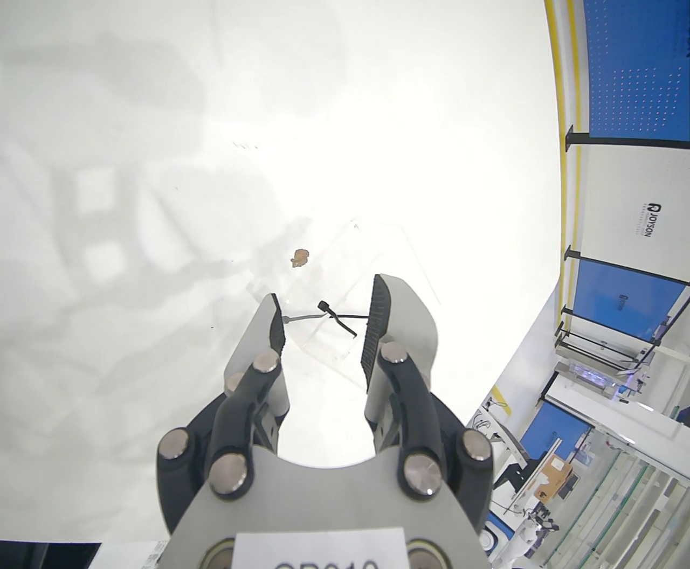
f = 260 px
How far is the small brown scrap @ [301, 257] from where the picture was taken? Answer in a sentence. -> The distance from the camera to the small brown scrap @ [301, 257] is 0.6 feet.
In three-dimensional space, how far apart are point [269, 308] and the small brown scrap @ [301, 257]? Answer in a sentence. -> The Euclidean distance from point [269, 308] to the small brown scrap @ [301, 257] measures 0.2 feet.
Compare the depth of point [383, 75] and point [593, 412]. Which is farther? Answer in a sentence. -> Of the two, point [383, 75] and point [593, 412], the farther is point [593, 412].
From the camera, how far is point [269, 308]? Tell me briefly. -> The photo places point [269, 308] at a depth of 0.4 feet.
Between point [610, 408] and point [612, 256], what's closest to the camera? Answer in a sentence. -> Comparing how far point [610, 408] and point [612, 256] are from the camera, the nearer is point [612, 256].
